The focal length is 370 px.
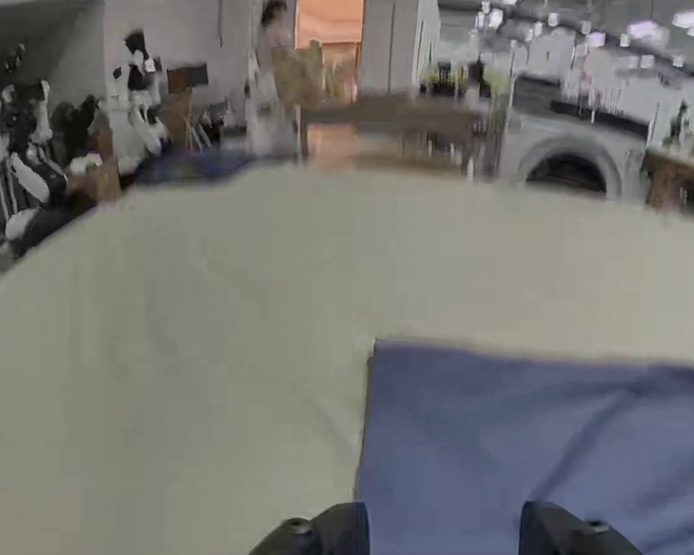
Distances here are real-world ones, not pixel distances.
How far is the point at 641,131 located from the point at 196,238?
5.030 feet

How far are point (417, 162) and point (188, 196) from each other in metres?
1.253

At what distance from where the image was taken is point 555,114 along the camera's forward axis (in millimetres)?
1167

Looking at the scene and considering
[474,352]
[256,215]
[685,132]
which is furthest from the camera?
[685,132]

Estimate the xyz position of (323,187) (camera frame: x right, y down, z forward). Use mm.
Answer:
(-56, -197, 821)

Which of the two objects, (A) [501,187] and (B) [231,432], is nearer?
(B) [231,432]

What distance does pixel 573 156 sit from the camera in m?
1.229

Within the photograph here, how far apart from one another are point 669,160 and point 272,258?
154.0cm

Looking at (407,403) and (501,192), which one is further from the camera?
(501,192)

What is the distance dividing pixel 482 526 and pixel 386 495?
6.4 cm

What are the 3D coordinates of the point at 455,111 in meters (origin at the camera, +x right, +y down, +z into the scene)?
(0.401, -0.685, 1.391)

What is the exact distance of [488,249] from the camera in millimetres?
527

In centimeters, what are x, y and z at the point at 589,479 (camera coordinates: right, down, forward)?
(16.3, 13.7, 19.1)

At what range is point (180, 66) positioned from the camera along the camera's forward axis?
4395 mm

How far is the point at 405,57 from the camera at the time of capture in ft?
17.896

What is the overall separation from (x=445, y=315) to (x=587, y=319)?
0.562 feet

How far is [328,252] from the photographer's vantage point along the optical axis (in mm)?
513

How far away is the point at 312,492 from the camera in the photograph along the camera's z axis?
213 millimetres

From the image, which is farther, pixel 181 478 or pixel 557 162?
pixel 557 162

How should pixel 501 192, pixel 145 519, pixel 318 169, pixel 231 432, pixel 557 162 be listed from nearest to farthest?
1. pixel 145 519
2. pixel 231 432
3. pixel 501 192
4. pixel 318 169
5. pixel 557 162

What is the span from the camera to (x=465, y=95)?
2.474 m

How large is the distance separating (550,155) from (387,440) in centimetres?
138.3

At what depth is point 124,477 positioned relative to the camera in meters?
0.224
